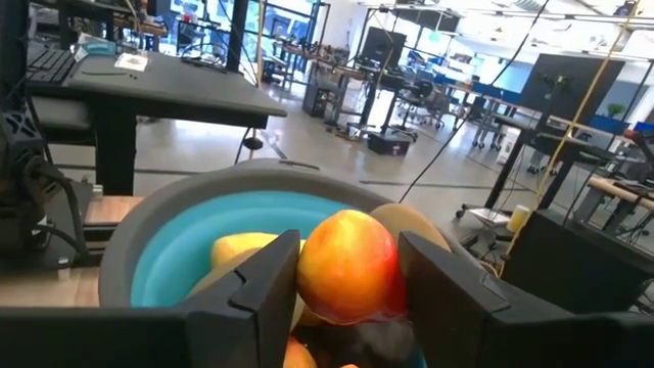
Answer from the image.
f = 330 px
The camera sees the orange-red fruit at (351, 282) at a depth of 8.4 cm.
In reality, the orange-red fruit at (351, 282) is 2.8 cm wide.
